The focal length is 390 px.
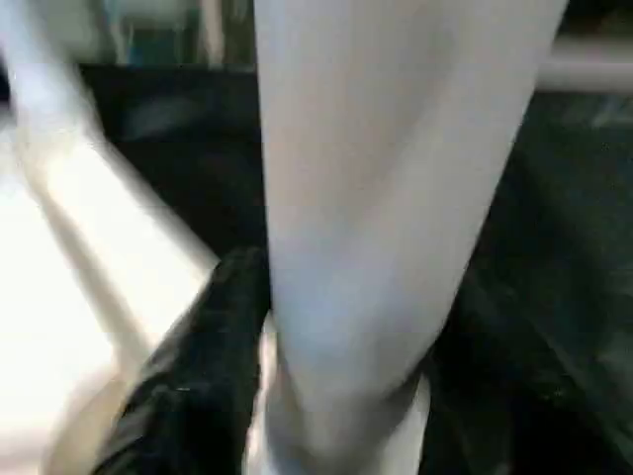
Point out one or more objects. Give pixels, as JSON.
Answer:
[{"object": "tube", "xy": [377, 197]}]

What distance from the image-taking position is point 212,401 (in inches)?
2.29
